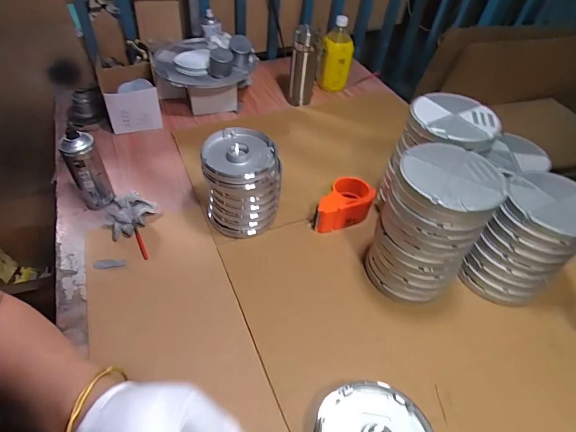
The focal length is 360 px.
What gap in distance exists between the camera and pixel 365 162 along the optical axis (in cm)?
86.7

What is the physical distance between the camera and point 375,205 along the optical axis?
77.6 centimetres

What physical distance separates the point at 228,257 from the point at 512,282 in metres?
0.48

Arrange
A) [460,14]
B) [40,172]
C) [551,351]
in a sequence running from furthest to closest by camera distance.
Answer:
[460,14], [40,172], [551,351]

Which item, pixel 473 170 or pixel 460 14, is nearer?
pixel 473 170

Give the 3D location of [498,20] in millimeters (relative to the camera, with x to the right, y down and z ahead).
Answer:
(852, -799, 1552)

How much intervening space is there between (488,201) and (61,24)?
104.1 cm

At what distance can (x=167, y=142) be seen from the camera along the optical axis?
86.0 cm

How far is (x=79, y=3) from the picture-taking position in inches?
33.68

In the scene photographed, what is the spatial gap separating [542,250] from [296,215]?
399 mm

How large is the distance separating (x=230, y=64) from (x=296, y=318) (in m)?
0.61

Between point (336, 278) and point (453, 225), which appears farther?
point (336, 278)

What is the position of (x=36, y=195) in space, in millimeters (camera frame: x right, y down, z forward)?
(-885, -71, 1172)

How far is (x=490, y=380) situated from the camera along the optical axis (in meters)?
0.55

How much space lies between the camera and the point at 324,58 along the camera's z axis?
3.322ft

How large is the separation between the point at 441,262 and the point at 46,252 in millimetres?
1162

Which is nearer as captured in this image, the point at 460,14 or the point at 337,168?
the point at 337,168

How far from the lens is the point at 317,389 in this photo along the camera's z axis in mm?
539

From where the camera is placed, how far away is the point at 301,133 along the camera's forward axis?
3.029ft

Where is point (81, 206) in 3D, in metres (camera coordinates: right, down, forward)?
(-0.432, -0.019, 0.707)

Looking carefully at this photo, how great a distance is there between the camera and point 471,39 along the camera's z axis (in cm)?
143.3

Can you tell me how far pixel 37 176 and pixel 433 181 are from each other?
127.1cm

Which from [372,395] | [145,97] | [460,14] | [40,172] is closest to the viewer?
[372,395]
